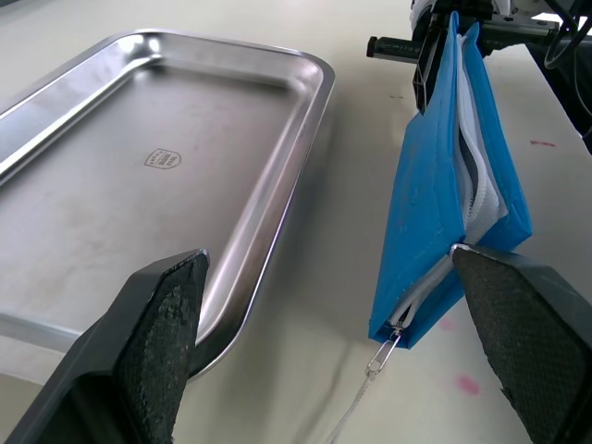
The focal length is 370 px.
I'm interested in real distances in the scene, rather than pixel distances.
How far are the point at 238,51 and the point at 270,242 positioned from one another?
21.8 cm

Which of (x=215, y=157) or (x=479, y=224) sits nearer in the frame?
(x=479, y=224)

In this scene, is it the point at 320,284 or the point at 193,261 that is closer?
the point at 193,261

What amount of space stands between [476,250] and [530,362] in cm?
3.0

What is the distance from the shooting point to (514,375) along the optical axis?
0.243 feet

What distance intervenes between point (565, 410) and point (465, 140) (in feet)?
0.309

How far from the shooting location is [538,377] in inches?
2.63

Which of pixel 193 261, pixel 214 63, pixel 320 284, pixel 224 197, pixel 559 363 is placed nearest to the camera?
pixel 559 363

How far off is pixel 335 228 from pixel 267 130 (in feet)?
0.355

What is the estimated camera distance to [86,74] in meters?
0.286

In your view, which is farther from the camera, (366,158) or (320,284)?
(366,158)

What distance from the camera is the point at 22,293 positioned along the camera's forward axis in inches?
7.35

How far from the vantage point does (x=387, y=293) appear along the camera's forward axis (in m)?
0.133

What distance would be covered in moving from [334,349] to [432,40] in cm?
21.2

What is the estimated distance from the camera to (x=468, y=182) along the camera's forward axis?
4.64 inches

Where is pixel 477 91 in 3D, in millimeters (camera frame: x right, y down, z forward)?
(80, -58, 159)

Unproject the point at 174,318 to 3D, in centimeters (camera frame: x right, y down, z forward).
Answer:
(-2.6, 2.1, 7.8)

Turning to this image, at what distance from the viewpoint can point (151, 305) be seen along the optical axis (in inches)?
2.66

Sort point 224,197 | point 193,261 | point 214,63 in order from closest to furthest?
1. point 193,261
2. point 224,197
3. point 214,63

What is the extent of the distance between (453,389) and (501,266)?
113 millimetres

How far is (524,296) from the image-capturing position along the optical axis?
71 mm

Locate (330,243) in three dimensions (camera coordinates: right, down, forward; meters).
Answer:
(0.020, 0.013, 0.214)

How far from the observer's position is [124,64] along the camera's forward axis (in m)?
0.320
